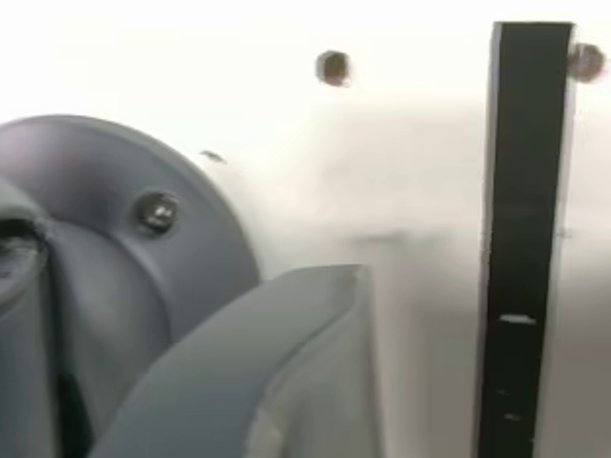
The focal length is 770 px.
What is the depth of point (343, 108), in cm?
20.1
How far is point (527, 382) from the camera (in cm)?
23.5
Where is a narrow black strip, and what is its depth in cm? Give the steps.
Position in the image: (527, 267)
Edge pixels: (482, 259), (552, 264)
Apparent size = √((552 - 482)² + (264 - 259)²) = 70 px
True size ≈ 2.0 cm
Distance from the camera = focal length · true size / apparent size = 770 · 2.0 / 70 = 22.0 cm
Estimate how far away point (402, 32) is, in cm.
19.2
